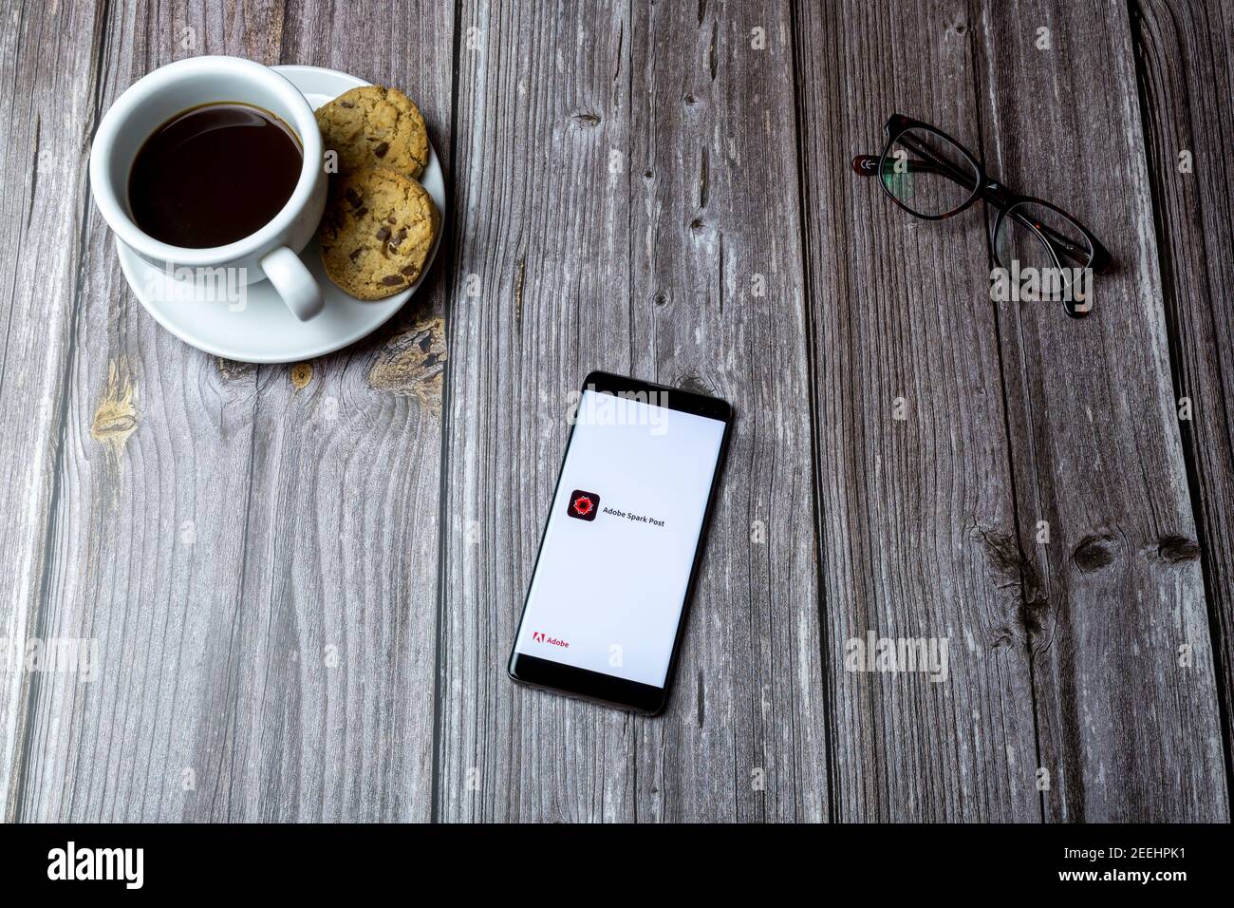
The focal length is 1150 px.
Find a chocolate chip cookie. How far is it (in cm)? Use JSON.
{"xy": [378, 233], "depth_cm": 53.4}
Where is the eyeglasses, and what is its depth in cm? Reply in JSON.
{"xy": [1016, 222], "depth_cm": 60.5}
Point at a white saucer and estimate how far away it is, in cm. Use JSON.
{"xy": [262, 299], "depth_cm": 54.5}
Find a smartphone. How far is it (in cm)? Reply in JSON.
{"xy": [621, 542], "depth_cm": 56.9}
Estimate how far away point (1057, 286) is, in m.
0.604
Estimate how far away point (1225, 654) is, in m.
0.576
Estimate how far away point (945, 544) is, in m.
0.581
